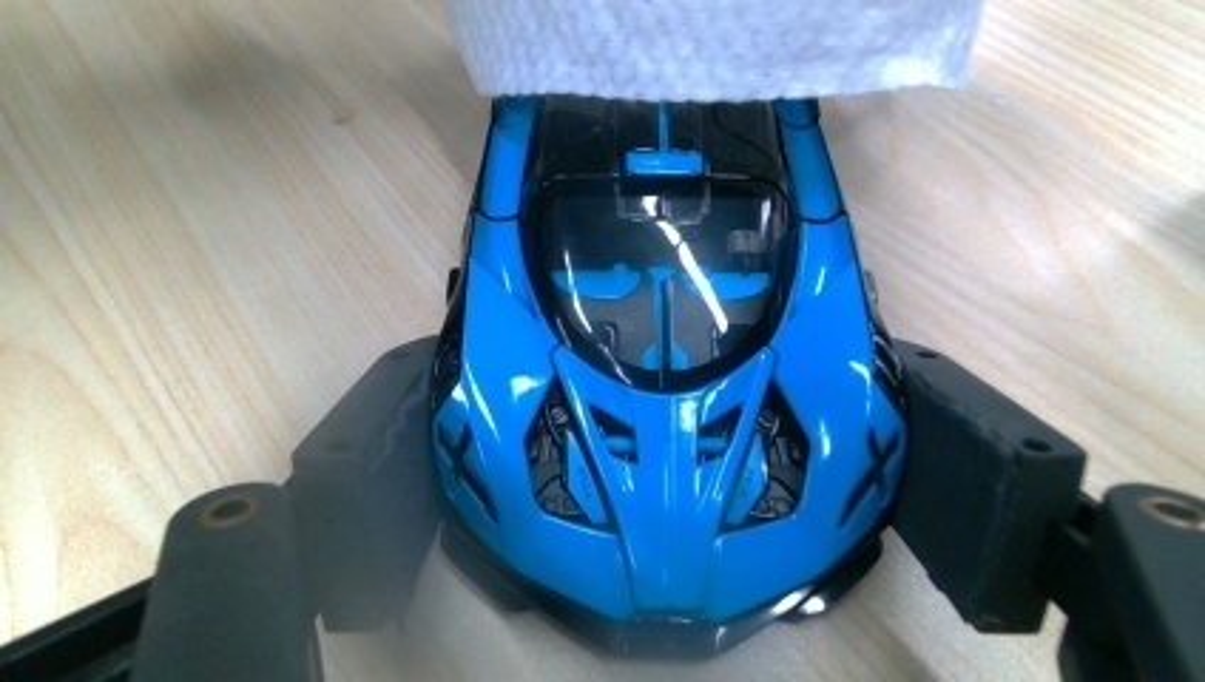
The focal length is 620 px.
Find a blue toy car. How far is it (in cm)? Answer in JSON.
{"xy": [666, 404], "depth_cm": 7.4}
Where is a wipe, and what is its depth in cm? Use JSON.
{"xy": [674, 49], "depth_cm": 9.4}
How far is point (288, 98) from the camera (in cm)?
15.4
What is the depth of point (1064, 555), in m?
0.063
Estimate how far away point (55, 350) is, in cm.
11.8
